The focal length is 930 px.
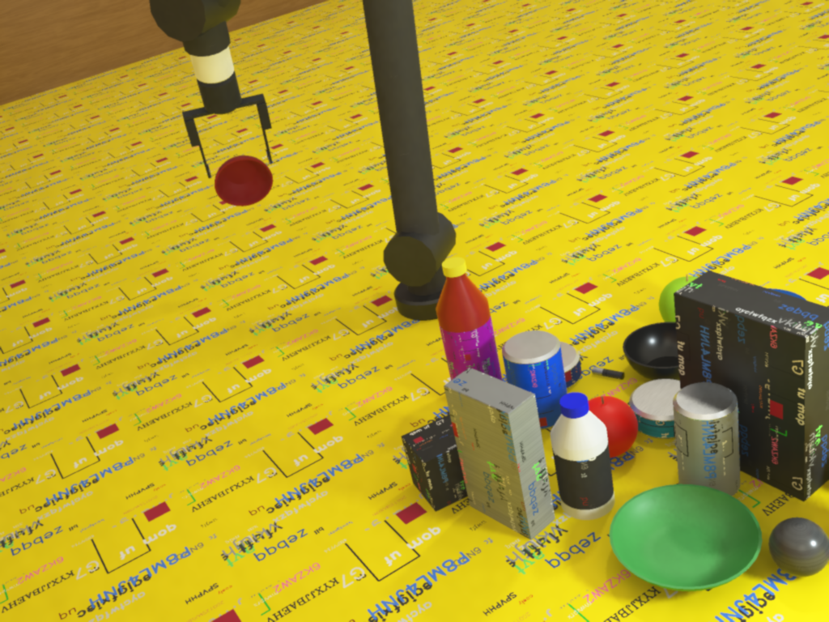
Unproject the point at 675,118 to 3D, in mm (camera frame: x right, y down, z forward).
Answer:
(578, -426, 2057)

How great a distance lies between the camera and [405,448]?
1122 millimetres

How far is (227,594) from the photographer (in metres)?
1.05

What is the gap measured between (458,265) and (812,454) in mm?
466

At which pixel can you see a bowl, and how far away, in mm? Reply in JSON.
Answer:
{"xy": [243, 181], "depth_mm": 1578}

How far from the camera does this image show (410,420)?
1270 mm

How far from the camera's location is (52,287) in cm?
192.8

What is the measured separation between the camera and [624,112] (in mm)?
2157

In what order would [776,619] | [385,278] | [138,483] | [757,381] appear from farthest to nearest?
[385,278], [138,483], [757,381], [776,619]

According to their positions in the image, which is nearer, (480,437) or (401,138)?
(480,437)

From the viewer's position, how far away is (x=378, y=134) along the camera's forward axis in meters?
2.37

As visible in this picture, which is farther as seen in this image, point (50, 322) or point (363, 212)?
point (363, 212)

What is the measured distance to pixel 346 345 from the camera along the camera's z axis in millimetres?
1481

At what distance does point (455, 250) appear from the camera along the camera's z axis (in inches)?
66.96

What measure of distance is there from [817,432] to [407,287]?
724 mm

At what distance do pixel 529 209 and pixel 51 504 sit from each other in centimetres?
100.2

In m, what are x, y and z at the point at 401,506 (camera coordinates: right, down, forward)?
(-0.016, 0.236, 1.122)

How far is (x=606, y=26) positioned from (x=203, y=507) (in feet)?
7.13
